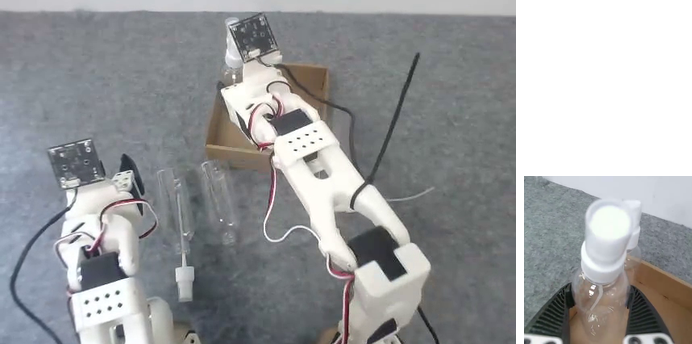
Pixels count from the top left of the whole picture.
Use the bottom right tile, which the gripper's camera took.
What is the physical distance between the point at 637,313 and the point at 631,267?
0.08m

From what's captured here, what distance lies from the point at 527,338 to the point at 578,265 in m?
0.20

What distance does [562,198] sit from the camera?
37.0 cm

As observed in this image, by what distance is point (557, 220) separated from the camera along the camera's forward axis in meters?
0.33

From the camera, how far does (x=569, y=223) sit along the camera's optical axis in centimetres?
32.3

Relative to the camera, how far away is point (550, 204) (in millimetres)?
356

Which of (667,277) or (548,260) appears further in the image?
(548,260)

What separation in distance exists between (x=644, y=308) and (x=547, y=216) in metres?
0.30

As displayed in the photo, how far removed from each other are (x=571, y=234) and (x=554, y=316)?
23.7 centimetres

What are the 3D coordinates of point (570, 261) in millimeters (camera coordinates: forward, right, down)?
(271, -64, 3)

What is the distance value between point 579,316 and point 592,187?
0.28 metres

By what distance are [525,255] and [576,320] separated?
14.7cm

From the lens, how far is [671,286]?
0.21 meters

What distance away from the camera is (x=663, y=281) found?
20.8cm

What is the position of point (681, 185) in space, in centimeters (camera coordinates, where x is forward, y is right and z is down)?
(27.3, 12.5, -12.8)

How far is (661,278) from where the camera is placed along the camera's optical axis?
0.674ft

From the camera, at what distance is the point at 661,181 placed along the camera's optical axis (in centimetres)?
28.4

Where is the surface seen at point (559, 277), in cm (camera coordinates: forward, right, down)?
(25.4, -7.9, 2.8)

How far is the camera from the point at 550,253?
280 mm

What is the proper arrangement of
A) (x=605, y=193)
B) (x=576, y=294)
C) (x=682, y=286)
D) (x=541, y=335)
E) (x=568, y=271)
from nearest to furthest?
(x=541, y=335)
(x=576, y=294)
(x=682, y=286)
(x=568, y=271)
(x=605, y=193)

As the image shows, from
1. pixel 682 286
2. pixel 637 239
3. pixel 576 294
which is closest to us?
pixel 576 294

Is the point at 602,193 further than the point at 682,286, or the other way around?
the point at 602,193
